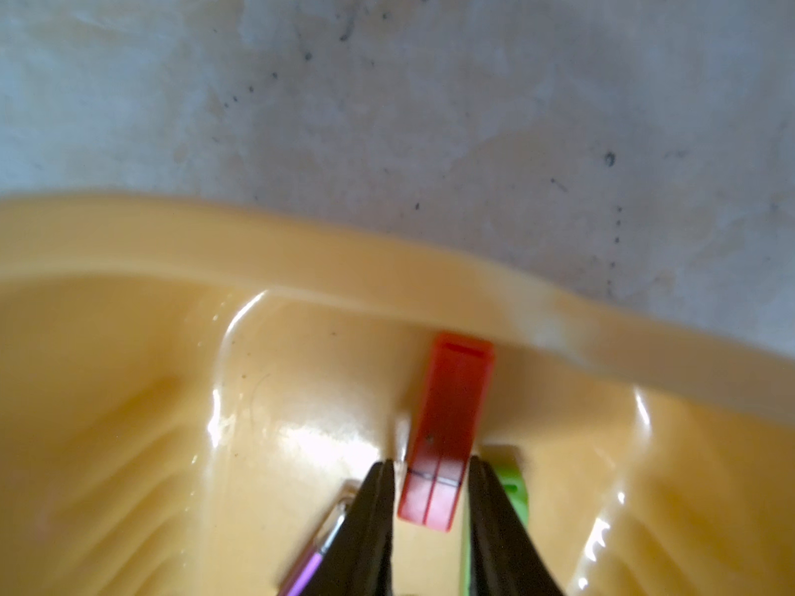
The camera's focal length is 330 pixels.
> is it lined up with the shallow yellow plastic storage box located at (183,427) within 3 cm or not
No.
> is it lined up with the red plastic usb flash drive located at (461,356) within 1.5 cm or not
No.
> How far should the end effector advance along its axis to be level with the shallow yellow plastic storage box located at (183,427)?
6 mm.
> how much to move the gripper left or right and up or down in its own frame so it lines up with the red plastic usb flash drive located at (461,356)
Right by 12 mm, up by 32 mm.
